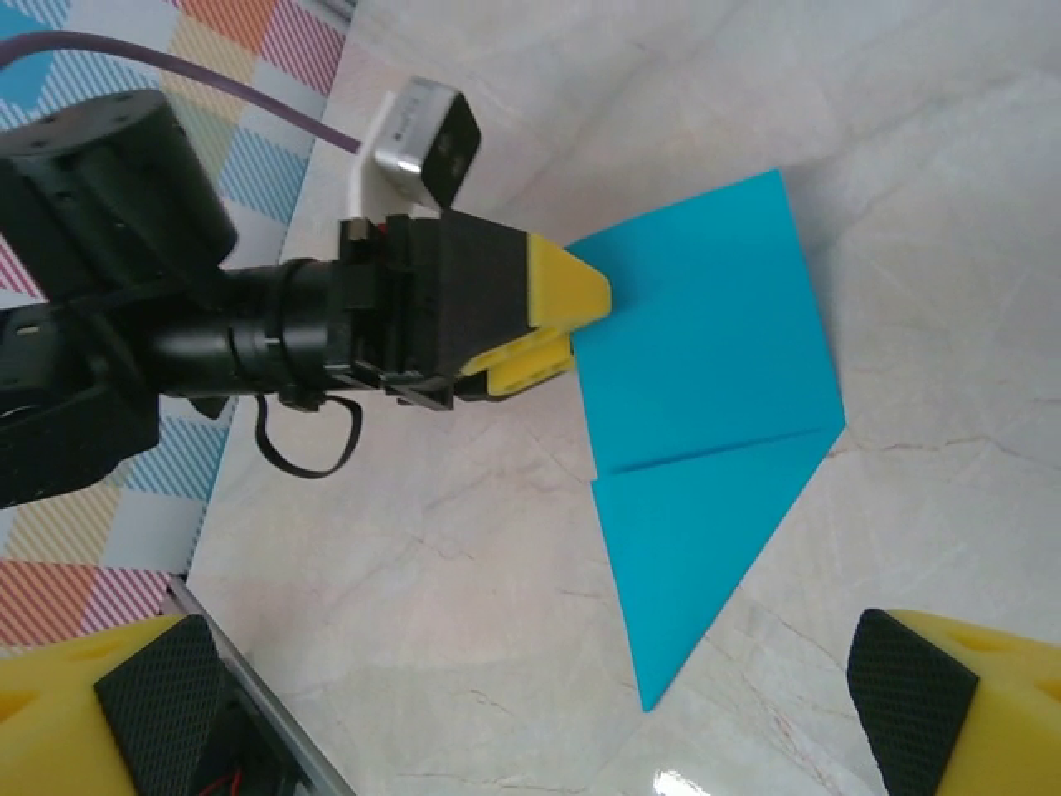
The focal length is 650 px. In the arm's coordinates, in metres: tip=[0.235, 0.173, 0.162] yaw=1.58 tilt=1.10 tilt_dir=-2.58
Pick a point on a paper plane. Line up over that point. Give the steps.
Paper plane: pixel (715, 382)
Where the gripper would land: (914, 658)
Gap right in the image ≈ -0.041 m
Gap up in the image ≈ 0.097 m
Image right, in the arm's axes = (cos(yaw), sin(yaw)) = (cos(1.58), sin(1.58)) = (-0.009, 1.000)
Image up, in the arm's axes = (-sin(yaw), cos(yaw)) = (-1.000, -0.009)
Move = gap right × image right + gap up × image up = -0.041 × (-0.009, 1.000) + 0.097 × (-1.000, -0.009) = (-0.097, -0.042) m
Goal = tip + move = (0.235, 0.173) + (-0.097, -0.042) = (0.138, 0.131) m
Length of the move = √((-0.097)² + (-0.042)²) = 0.106 m
Lined up to begin with (within 0.02 m)? 0.106 ≥ 0.02, so no
